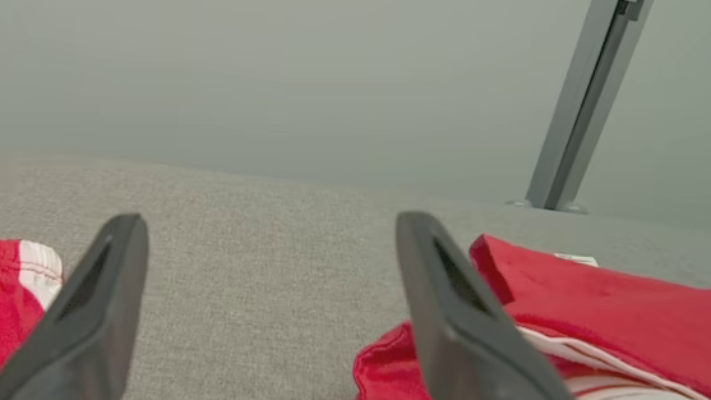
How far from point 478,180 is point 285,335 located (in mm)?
536

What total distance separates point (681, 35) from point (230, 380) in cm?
67.8

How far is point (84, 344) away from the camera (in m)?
0.073

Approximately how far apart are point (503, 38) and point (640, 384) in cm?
54.0

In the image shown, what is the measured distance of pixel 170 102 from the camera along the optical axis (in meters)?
0.713

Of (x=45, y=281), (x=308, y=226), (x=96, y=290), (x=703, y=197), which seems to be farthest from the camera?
(x=703, y=197)

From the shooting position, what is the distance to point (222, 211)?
40.4 cm

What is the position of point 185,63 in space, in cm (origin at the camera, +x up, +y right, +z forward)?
(15.6, -19.1, 69.2)

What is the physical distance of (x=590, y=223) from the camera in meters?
0.488

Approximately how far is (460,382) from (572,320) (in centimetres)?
20.1

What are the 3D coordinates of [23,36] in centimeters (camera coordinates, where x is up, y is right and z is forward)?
(18.4, -36.9, 66.0)

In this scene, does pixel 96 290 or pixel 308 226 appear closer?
pixel 96 290

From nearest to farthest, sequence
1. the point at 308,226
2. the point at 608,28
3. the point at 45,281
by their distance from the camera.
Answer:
the point at 45,281, the point at 308,226, the point at 608,28

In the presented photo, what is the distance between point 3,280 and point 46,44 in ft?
1.695

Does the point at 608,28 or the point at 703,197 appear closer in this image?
the point at 608,28

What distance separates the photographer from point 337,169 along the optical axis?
76.6 cm

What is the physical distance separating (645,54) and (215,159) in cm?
51.0

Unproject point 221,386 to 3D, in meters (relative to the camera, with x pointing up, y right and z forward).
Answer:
(-0.078, -0.056, 0.262)

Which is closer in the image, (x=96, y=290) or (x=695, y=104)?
(x=96, y=290)

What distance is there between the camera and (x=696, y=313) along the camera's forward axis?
0.902ft

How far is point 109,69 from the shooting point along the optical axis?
2.254 ft

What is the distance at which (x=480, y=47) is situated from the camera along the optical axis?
0.713 metres

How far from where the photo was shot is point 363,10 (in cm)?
68.2
